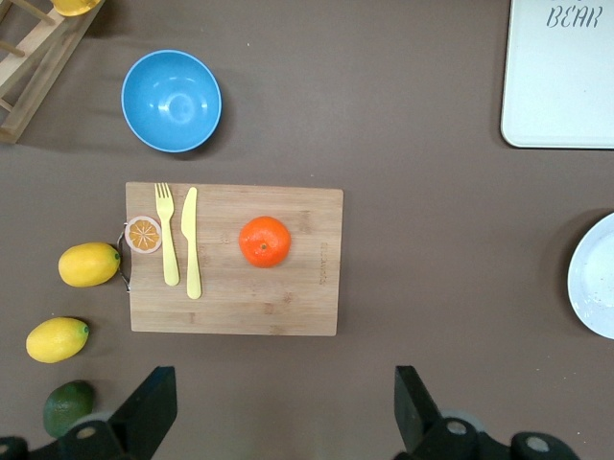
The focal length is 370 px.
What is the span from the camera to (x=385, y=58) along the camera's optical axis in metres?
0.559

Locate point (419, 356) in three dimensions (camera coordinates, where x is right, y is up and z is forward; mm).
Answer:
(186, -207, 630)

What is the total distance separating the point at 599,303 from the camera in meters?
0.614

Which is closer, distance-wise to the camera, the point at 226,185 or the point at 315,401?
the point at 226,185

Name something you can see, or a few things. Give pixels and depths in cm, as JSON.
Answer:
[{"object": "avocado", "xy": [69, 408], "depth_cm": 56.9}]

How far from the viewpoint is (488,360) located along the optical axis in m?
0.636

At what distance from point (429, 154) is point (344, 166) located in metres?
0.134

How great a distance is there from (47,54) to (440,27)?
0.571 metres

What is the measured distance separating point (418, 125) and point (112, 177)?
47.9 centimetres

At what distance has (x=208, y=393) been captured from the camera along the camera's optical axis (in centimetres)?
62.5

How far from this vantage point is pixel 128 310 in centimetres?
59.9

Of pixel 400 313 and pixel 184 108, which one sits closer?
pixel 184 108

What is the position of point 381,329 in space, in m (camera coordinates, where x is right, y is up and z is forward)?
(0.119, -0.159, 0.620)

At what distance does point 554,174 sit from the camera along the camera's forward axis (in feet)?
1.950

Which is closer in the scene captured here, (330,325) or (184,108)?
(184,108)

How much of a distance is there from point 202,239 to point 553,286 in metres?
0.582

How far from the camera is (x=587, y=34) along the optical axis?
56.6 cm

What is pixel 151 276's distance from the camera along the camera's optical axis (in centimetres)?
57.9
